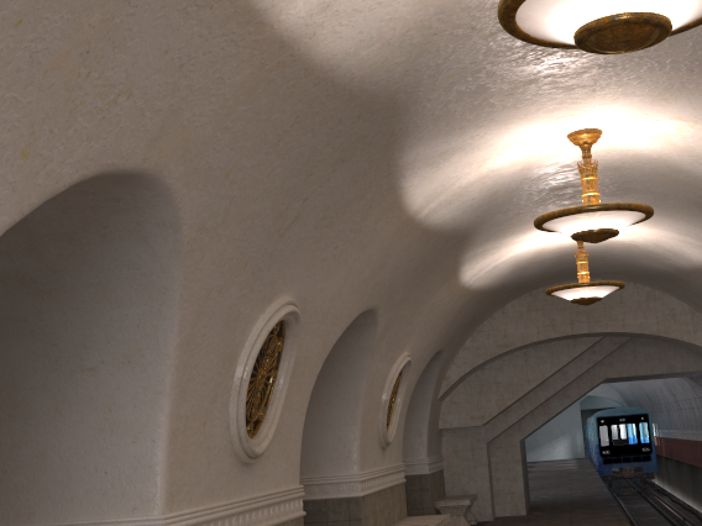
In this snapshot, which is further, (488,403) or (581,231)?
(488,403)

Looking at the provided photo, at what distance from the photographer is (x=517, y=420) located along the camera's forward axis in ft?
65.5

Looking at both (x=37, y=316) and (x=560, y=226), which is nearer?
(x=37, y=316)

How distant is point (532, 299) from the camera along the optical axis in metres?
18.6

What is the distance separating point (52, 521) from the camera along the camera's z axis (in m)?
6.51

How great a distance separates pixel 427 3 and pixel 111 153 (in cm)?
201

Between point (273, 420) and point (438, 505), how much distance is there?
408 inches

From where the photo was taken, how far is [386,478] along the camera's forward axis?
1389cm

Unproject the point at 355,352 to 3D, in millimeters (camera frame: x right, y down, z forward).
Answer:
(52, 969, 11930)

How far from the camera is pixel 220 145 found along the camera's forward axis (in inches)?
221

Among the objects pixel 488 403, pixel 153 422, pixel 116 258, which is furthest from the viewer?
pixel 488 403

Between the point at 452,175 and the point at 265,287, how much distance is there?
2.50 m

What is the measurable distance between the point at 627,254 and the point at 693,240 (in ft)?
8.13

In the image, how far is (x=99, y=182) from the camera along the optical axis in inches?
207

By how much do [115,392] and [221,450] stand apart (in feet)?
3.98

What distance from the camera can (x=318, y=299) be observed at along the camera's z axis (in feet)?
29.2

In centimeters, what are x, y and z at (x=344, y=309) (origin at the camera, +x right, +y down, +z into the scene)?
(-6, 41, 987)

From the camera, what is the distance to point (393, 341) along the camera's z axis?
42.0 ft

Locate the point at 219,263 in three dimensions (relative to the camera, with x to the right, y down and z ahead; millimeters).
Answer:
(-771, 2, 6517)

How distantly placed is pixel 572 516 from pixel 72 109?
16.6m

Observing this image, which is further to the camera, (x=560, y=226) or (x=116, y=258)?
(x=560, y=226)

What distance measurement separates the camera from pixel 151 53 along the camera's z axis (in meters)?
4.52

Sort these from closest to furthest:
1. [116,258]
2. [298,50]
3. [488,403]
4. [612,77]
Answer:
1. [298,50]
2. [116,258]
3. [612,77]
4. [488,403]
